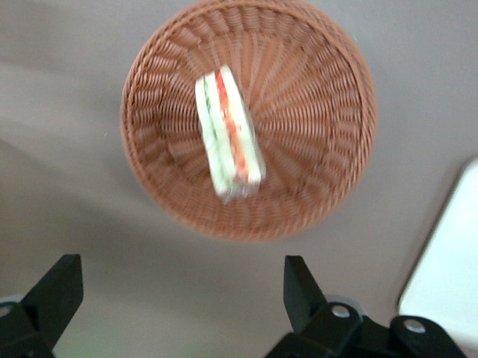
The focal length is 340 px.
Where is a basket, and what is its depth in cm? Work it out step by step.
Position in the image: (302, 74)
Edge pixels: (121, 115), (375, 115)
Size in the image = 375 - 121 = 254 px
Physical size ≈ 28.9 cm
Distance from the camera = focal length * physical size / size in the image = 340 * 28.9 / 254 = 38.7 cm
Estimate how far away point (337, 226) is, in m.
0.476
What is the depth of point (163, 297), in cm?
53.7
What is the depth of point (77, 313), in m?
0.561
